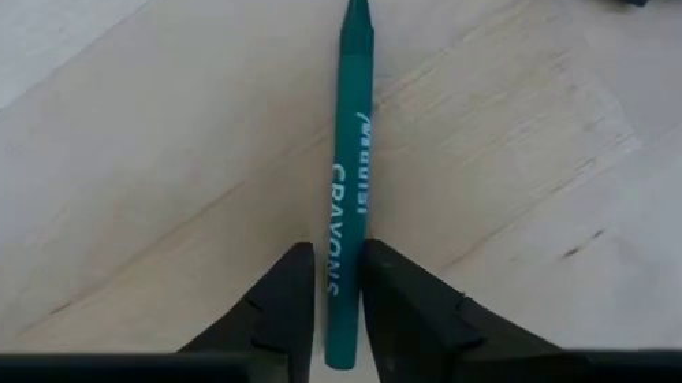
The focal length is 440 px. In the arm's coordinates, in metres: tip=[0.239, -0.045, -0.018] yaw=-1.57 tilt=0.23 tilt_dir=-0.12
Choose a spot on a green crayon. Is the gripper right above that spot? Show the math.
Green crayon: pixel (343, 170)
Going straight down, the gripper lands at: (333, 264)
Error right in the picture ≈ 0.000 m
Error up in the picture ≈ 0.024 m
Picture right, in the arm's axes = (cos(yaw), sin(yaw)) = (cos(-1.57), sin(-1.57)) = (0.001, -1.000)
Picture up, in the arm's axes = (-sin(yaw), cos(yaw)) = (1.000, 0.001)
Move = error right * picture right + error up * picture up = 0.000 * (0.001, -1.000) + 0.024 * (1.000, 0.001) = (0.024, 0.000) m
Target = tip + move = (0.239, -0.045) + (0.024, 0.000) = (0.263, -0.045) m
Distance to move = sqrt(0.024^2 + 0.000^2) = 0.024 m
Lined up (within 0.02 m)? 0.024 >= 0.02, so no
